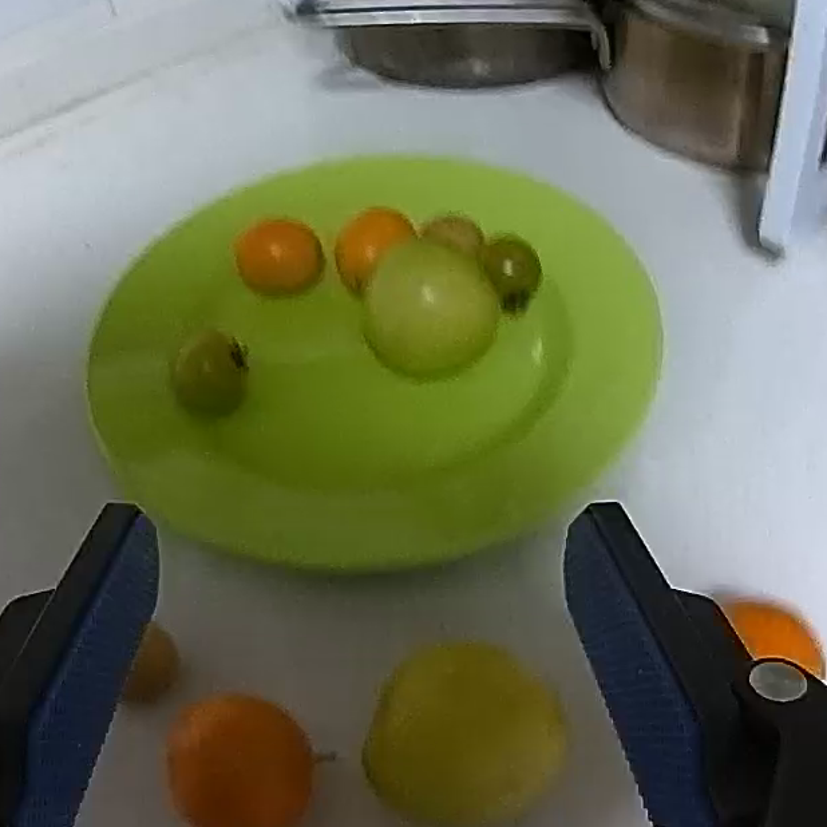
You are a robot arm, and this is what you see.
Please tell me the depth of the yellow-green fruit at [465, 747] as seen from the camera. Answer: The camera is 0.166 m from the yellow-green fruit at [465, 747].
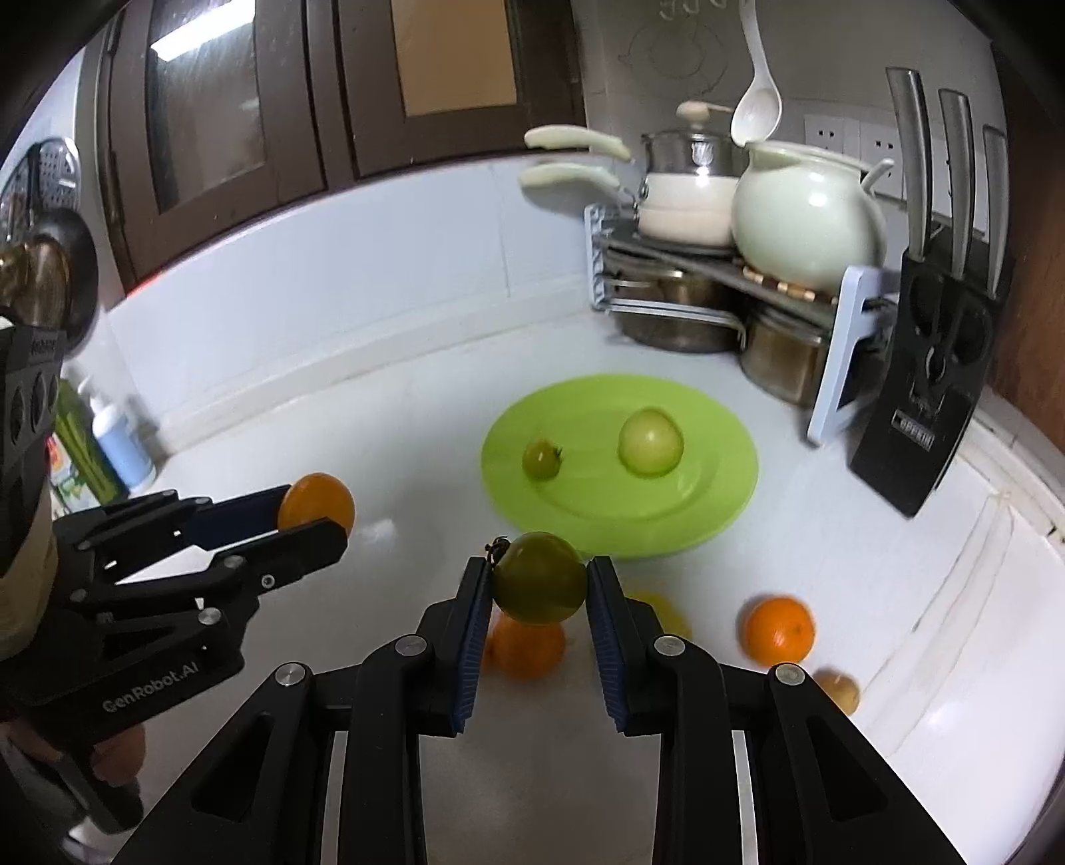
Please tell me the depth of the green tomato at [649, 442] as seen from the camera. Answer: The camera is 0.286 m from the green tomato at [649, 442].
